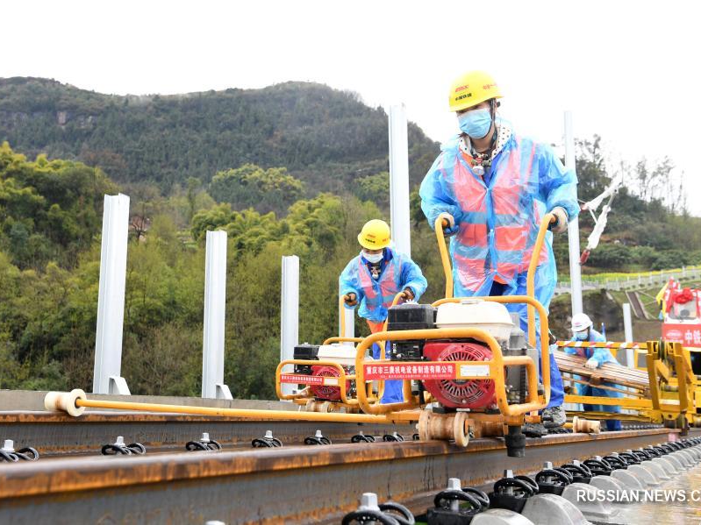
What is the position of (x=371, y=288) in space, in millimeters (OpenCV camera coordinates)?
(237, 296, 7358)

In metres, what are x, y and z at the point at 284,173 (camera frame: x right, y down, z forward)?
(-6.26, -8.43, 62.16)

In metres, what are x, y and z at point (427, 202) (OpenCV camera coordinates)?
(0.56, -0.43, 4.73)

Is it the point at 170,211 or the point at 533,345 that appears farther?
the point at 170,211

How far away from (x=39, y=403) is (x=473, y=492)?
4864 mm

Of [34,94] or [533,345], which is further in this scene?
[34,94]

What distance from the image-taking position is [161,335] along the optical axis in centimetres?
2012

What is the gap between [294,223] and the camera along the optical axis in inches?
1261

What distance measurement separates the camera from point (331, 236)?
3054cm

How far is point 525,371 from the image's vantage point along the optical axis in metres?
3.15

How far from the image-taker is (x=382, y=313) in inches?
296

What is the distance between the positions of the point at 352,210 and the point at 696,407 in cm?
2403

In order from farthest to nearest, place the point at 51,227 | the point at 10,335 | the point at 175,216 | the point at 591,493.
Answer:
the point at 175,216 > the point at 51,227 > the point at 10,335 > the point at 591,493

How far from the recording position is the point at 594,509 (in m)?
2.52

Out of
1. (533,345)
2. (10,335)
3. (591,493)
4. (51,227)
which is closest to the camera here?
(591,493)

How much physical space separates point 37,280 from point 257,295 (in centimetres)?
747

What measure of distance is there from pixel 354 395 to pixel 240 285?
15.7m

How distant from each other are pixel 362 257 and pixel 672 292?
1072 cm

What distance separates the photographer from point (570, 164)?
1228cm

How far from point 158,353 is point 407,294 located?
1539 cm

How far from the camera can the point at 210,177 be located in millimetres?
64996

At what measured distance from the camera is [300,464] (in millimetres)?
1895

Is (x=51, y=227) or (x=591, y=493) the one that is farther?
(x=51, y=227)
